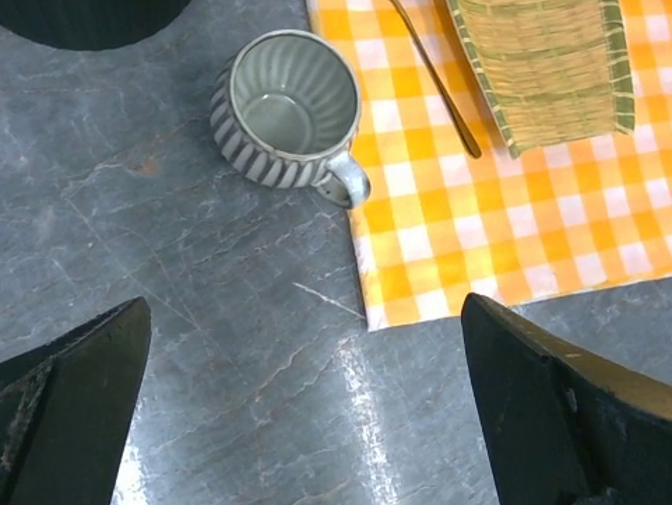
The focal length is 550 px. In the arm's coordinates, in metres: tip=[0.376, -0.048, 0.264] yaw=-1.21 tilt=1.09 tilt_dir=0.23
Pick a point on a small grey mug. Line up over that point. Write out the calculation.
Small grey mug: pixel (282, 108)
Spot straight below the gripper: (229, 335)
Gap right in the picture ≈ 0.035 m
Gap up in the picture ≈ 0.170 m
Picture right, in the arm's axes = (cos(yaw), sin(yaw)) = (cos(-1.21), sin(-1.21)) = (0.353, -0.936)
Picture up, in the arm's axes = (-sin(yaw), cos(yaw)) = (0.936, 0.353)
Move = gap right × picture right + gap up × picture up = 0.035 × (0.353, -0.936) + 0.170 × (0.936, 0.353) = (0.171, 0.027) m
Goal = tip + move = (0.376, -0.048) + (0.171, 0.027) = (0.547, -0.021) m
Length of the move = √(0.171² + 0.027²) = 0.173 m
Already lined up (within 0.02 m)? 0.173 ≥ 0.02, so no
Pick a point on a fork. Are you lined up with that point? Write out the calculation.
Fork: pixel (415, 45)
Spot straight below the gripper: (229, 335)
Gap right in the picture ≈ 0.147 m
Gap up in the picture ≈ 0.236 m
Picture right, in the arm's axes = (cos(yaw), sin(yaw)) = (cos(-1.21), sin(-1.21)) = (0.353, -0.936)
Picture up, in the arm's axes = (-sin(yaw), cos(yaw)) = (0.936, 0.353)
Move = gap right × picture right + gap up × picture up = 0.147 × (0.353, -0.936) + 0.236 × (0.936, 0.353) = (0.273, -0.054) m
Goal = tip + move = (0.376, -0.048) + (0.273, -0.054) = (0.649, -0.102) m
Length of the move = √(0.273² + (-0.054)²) = 0.278 m
Lined up (within 0.02 m)? 0.278 ≥ 0.02, so no
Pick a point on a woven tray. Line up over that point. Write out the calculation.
Woven tray: pixel (541, 24)
Spot straight below the gripper: (229, 335)
Gap right in the picture ≈ 0.267 m
Gap up in the picture ≈ 0.271 m
Picture right, in the arm's axes = (cos(yaw), sin(yaw)) = (cos(-1.21), sin(-1.21)) = (0.353, -0.936)
Picture up, in the arm's axes = (-sin(yaw), cos(yaw)) = (0.936, 0.353)
Move = gap right × picture right + gap up × picture up = 0.267 × (0.353, -0.936) + 0.271 × (0.936, 0.353) = (0.348, -0.154) m
Goal = tip + move = (0.376, -0.048) + (0.348, -0.154) = (0.724, -0.202) m
Length of the move = √(0.348² + (-0.154)²) = 0.381 m
Already lined up (within 0.02 m)? 0.381 ≥ 0.02, so no
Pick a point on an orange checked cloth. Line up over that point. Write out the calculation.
Orange checked cloth: pixel (527, 227)
Spot straight below the gripper: (229, 335)
Gap right in the picture ≈ 0.244 m
Gap up in the picture ≈ 0.089 m
Picture right, in the arm's axes = (cos(yaw), sin(yaw)) = (cos(-1.21), sin(-1.21)) = (0.353, -0.936)
Picture up, in the arm's axes = (-sin(yaw), cos(yaw)) = (0.936, 0.353)
Move = gap right × picture right + gap up × picture up = 0.244 × (0.353, -0.936) + 0.089 × (0.936, 0.353) = (0.169, -0.197) m
Goal = tip + move = (0.376, -0.048) + (0.169, -0.197) = (0.545, -0.245) m
Length of the move = √(0.169² + (-0.197)²) = 0.260 m
Already lined up (within 0.02 m)? 0.260 ≥ 0.02, so no
